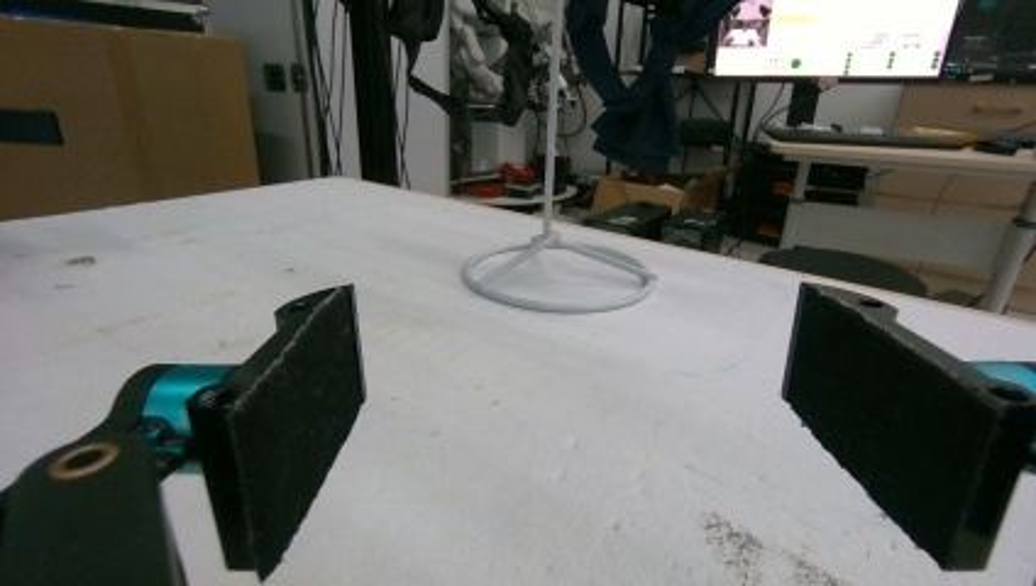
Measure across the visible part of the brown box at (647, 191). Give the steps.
Actual span ~ 61.9 cm
Edges: (594, 194), (718, 188)
Span in the image = sqrt((718 - 594)**2 + (194 - 188)**2) = 124 px
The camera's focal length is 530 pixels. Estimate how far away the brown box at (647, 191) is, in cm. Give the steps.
Depth = focal length * actual span / span in the image = 530 * 61.9 / 124 = 264.6 cm
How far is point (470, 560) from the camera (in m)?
0.159
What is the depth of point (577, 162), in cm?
349.6
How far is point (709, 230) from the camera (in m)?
1.753
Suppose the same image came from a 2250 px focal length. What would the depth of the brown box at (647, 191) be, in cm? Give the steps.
Depth = focal length * actual span / span in the image = 2250 * 61.9 / 124 = 1123.2 cm
